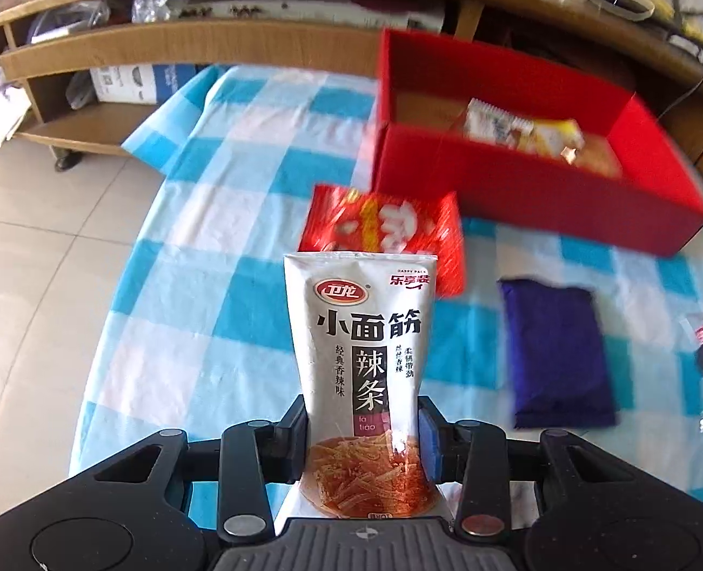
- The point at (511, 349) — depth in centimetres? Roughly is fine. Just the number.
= 23
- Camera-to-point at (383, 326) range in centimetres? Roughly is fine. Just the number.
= 15
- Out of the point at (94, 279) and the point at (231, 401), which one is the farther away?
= point at (94, 279)
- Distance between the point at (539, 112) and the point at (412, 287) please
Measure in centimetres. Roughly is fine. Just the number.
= 34
